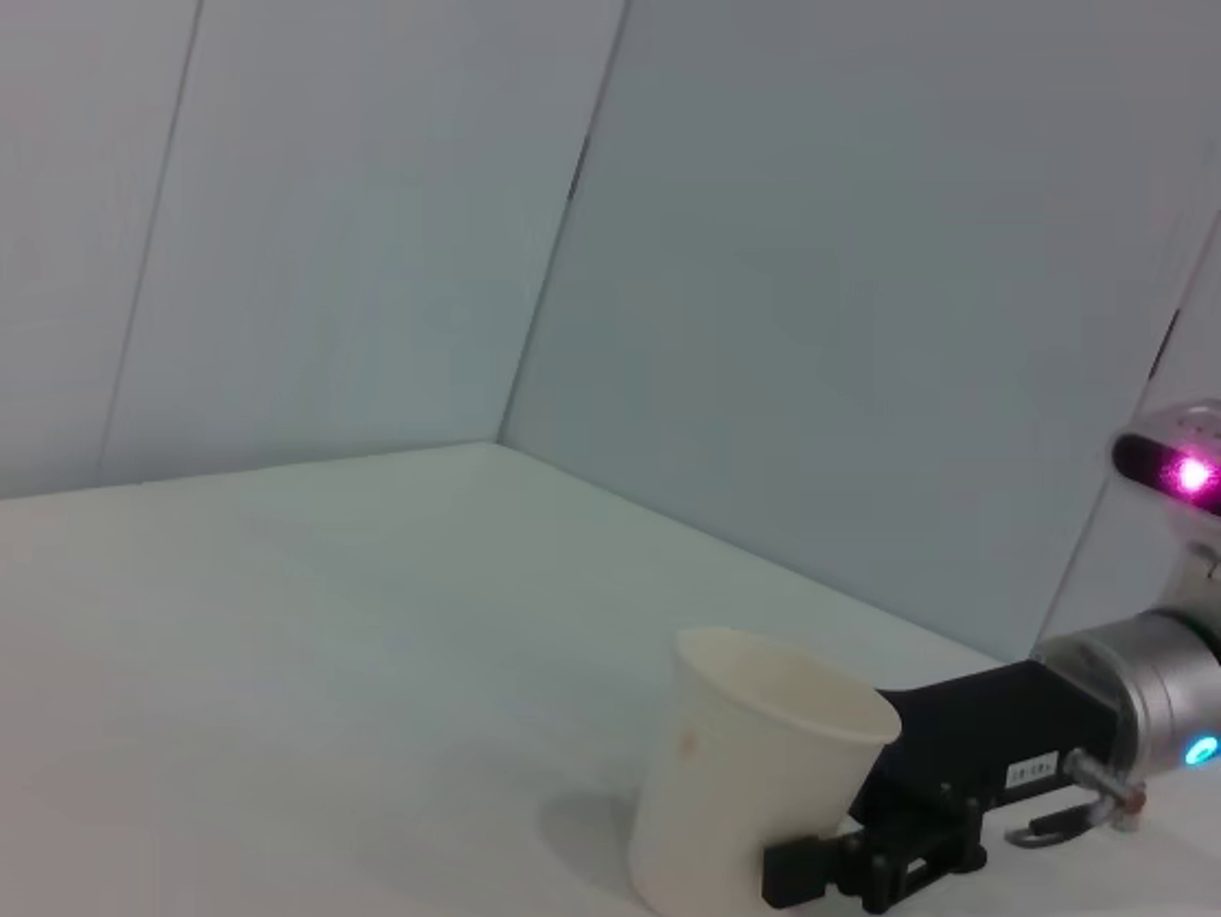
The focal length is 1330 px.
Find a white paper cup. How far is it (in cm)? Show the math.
Position in the image: (771, 745)
Edges: (659, 745), (828, 833)
Size in the image = sqrt((828 - 659)^2 + (833 - 745)^2) = 191 px
True size: about 5.6 cm
Depth = focal length * true size / size in the image = 1330 * 5.6 / 191 = 39.0 cm
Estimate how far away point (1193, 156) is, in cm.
77.1
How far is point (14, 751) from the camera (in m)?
0.386
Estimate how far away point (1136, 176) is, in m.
0.783
